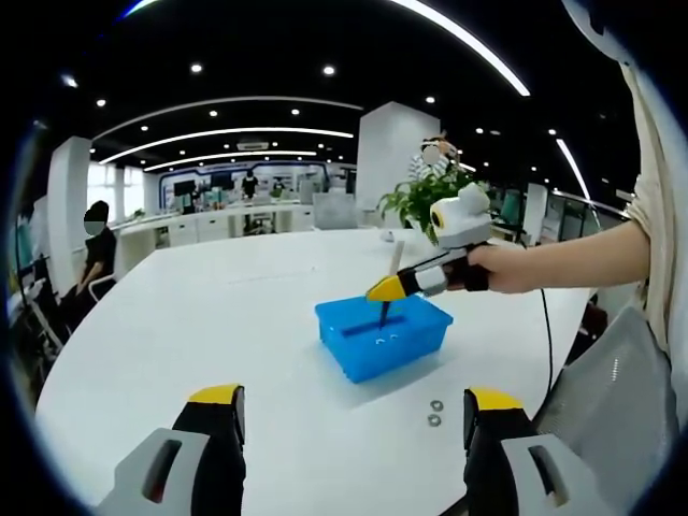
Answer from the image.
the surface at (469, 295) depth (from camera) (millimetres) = 510
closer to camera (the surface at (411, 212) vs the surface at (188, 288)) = surface at (188, 288)
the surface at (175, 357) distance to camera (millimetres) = 238
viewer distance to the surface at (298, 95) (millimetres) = 2649
